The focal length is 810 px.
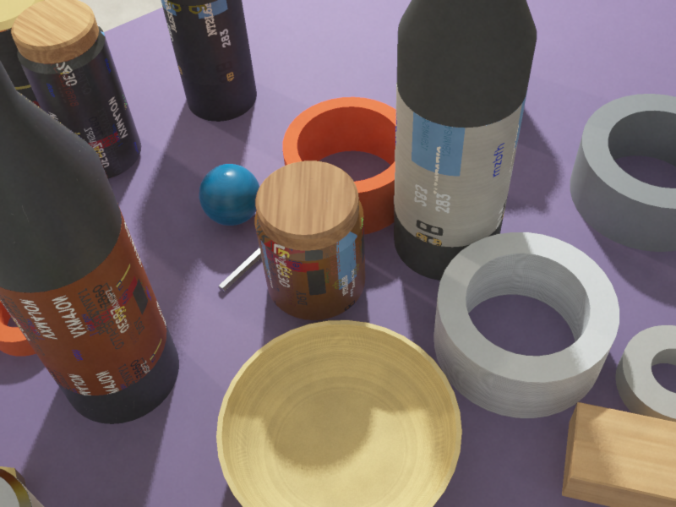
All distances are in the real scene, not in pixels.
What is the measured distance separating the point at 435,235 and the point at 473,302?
0.056 m

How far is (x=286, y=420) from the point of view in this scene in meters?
0.511

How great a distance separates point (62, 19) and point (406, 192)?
10.32 inches

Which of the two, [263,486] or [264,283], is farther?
[264,283]

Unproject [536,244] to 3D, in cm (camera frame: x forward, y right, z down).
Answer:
(53.0, 13.0, -0.6)

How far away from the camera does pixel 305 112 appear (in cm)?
61.3

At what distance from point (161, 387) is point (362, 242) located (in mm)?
158

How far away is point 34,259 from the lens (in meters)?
0.380

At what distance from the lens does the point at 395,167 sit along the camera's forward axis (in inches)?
20.84

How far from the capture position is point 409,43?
0.436 m

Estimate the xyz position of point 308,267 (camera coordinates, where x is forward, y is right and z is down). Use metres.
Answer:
(0.503, -0.018, 0.009)

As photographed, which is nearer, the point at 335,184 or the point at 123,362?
the point at 123,362

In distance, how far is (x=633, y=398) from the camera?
50.0cm

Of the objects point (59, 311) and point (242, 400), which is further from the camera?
point (242, 400)

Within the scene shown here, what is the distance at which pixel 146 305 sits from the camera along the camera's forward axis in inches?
18.41

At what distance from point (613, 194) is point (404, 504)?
0.837 feet

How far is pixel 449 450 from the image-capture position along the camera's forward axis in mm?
469
